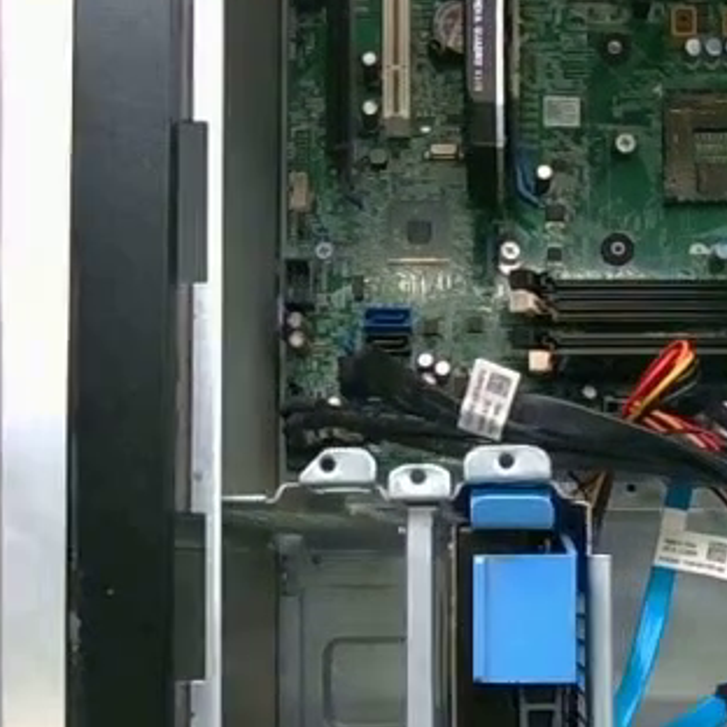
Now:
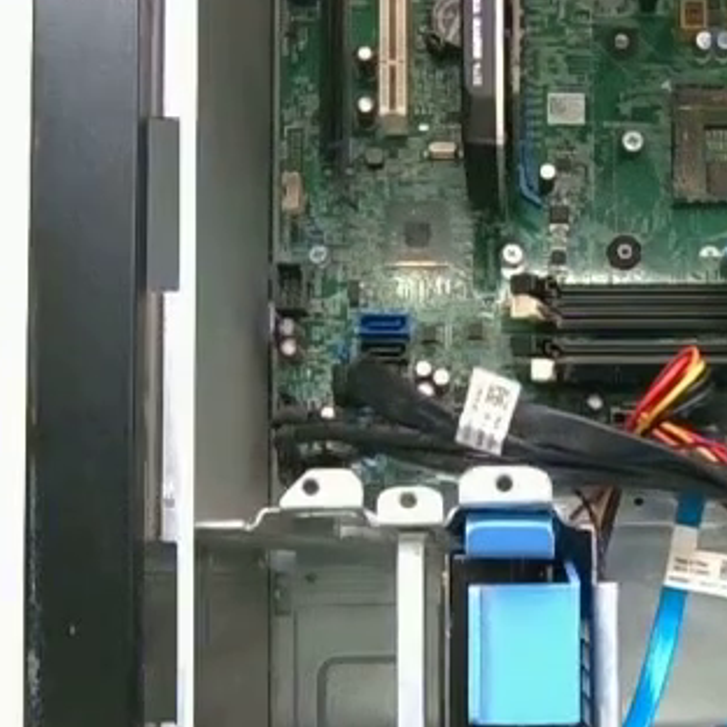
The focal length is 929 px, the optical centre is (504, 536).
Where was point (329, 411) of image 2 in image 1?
[335, 400]
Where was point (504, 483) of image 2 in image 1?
[506, 461]
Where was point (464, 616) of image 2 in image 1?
[469, 583]
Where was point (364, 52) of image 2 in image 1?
[368, 57]
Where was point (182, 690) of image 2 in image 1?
[211, 648]
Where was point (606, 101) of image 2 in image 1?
[600, 105]
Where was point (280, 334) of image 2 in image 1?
[289, 327]
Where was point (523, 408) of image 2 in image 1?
[521, 397]
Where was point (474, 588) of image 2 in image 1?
[478, 558]
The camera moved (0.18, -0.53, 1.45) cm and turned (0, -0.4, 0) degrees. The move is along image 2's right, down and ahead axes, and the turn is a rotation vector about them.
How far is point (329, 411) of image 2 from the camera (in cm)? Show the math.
In image 1: (335, 400)
Lens distortion: small
Without the rotation = (335, 400) rotated by (0, 0.4, 0) degrees = (342, 400)
Shift in x = 342 - 329 = 13 px
Pixels from centre = 342 - 504 = -162 px
Depth = (focal length * move right - pixels from centre * move ahead) / shift = (929 * 0.18 - (-162) * 1.45) / 13 = (167.22 - (-234.9)) / 13 = 402.12 / 13 = 30.9 cm
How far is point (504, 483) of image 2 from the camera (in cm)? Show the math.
In image 1: (506, 461)
Lens distortion: small
Without the rotation = (506, 461) rotated by (0, 0.4, 0) degrees = (512, 461)
Shift in y = 461 - 483 = -22 px
Pixels from centre = 461 - 536 = -75 px
Depth = (focal length * move down - pixels from centre * move ahead) / shift = (929 * (-0.53) - (-75) * 1.45) / (-22) = (-492.37 - (-108.75)) / (-22) = -383.62 / (-22) = 17.4 cm
